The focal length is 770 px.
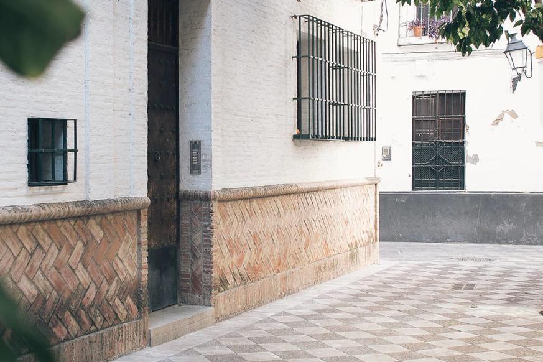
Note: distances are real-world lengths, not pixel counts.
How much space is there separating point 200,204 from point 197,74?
1.32 metres

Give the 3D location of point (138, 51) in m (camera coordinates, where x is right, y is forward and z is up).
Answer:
(-1.16, 6.70, 1.13)

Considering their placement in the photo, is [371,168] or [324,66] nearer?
[324,66]

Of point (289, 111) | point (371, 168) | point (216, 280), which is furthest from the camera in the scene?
point (371, 168)

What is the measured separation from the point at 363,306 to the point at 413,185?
25.7ft

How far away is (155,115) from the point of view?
7633 millimetres

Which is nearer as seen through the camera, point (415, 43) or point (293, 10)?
point (293, 10)

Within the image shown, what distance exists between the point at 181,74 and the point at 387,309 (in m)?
3.51

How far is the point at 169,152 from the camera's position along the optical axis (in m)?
7.86

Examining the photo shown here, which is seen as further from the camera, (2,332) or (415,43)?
(415,43)

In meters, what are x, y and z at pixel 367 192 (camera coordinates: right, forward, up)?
(1.57, 12.71, -0.19)

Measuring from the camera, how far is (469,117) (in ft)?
53.6

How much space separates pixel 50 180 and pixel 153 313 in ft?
7.08

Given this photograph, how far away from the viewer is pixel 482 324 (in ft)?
26.3

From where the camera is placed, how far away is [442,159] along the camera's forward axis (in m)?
16.5

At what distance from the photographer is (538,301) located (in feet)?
31.1

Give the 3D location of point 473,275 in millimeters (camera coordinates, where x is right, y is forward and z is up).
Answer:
(3042, 11732, -1418)

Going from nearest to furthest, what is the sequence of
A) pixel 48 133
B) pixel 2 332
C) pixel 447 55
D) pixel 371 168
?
pixel 2 332 → pixel 48 133 → pixel 371 168 → pixel 447 55

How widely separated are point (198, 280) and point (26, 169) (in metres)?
2.77

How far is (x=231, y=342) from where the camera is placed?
7005mm

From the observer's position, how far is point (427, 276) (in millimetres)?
11491

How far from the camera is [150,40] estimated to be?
7.60 metres

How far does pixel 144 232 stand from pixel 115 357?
3.63 ft
